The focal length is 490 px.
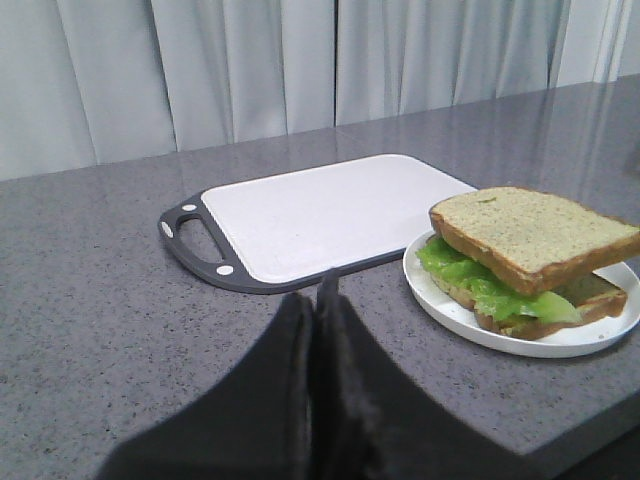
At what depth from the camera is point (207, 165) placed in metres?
0.712

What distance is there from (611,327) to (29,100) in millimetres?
702

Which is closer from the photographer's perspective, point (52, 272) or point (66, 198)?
point (52, 272)

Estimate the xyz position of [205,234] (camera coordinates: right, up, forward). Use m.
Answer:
(-0.122, -0.018, 0.518)

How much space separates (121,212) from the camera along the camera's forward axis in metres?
0.574

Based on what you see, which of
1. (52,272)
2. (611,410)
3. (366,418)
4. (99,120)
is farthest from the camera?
(99,120)

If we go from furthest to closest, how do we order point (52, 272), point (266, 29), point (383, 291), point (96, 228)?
point (266, 29)
point (96, 228)
point (52, 272)
point (383, 291)

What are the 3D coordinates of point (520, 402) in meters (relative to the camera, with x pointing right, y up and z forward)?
(0.125, -0.115, 0.309)

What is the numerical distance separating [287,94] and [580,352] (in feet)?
2.003

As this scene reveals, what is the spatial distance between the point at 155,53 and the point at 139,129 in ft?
0.365

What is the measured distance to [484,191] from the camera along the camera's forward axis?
0.451 meters

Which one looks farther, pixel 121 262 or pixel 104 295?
pixel 121 262

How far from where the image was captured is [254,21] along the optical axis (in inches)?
29.25

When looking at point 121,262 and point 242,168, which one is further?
point 242,168

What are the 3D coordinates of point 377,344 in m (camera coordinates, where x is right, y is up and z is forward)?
(0.010, -0.023, 0.091)

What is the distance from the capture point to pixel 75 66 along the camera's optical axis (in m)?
0.654

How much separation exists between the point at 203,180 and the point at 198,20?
234 millimetres

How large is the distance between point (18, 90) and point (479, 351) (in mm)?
637

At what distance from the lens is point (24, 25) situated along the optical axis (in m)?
0.613

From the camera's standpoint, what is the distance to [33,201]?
610mm

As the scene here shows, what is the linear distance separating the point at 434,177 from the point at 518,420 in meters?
0.375

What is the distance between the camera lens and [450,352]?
0.349 metres

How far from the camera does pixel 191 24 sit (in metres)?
0.696
